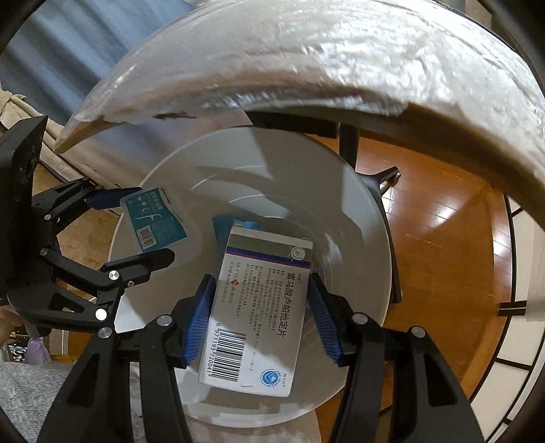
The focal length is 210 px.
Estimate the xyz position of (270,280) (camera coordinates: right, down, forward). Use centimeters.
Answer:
(0.4, 2.7, 11.2)

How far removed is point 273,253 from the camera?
120 millimetres

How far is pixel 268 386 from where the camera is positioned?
85 millimetres

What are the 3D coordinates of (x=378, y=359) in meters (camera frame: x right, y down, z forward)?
(0.037, 0.042, 0.051)

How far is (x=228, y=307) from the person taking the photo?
102 millimetres

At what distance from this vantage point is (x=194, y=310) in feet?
0.270

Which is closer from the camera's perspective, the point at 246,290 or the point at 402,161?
the point at 246,290

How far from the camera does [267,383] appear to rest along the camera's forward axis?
8.6 centimetres

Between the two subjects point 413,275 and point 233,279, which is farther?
point 413,275

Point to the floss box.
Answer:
(153, 222)

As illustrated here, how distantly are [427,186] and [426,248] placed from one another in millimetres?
322

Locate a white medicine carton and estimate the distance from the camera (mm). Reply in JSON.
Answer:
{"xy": [258, 313], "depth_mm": 103}

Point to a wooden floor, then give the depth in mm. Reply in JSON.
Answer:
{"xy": [435, 218], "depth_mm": 759}

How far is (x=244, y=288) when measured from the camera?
10.8 centimetres

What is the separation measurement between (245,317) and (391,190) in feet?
3.348

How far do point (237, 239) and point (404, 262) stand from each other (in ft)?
2.998

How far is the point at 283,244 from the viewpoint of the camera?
0.404ft

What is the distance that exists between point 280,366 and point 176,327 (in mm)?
57

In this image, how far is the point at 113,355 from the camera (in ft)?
0.163

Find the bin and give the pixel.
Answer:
(360, 218)

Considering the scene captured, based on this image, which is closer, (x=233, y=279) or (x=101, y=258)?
(x=233, y=279)
